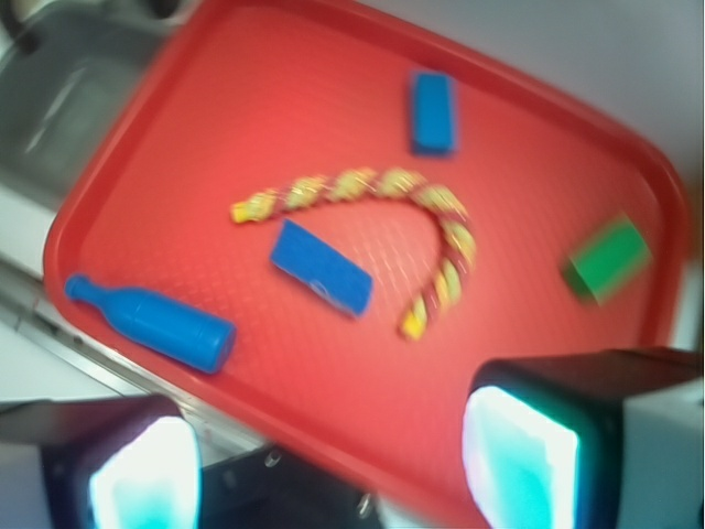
The camera is separated from point (497, 160) by two hundred fifty-eight millimetres.
In camera coordinates, point (207, 165) has a depth of two hundred fifty-two millimetres.
Along the camera's viewing axis, point (281, 333) is two hundred thirty-three millimetres out.
The depth of point (646, 328) is two hundred thirty-seven millimetres.
Measured in 3D, the distance from point (646, 328) to point (497, 160) is one hundred fifty-eight millimetres.
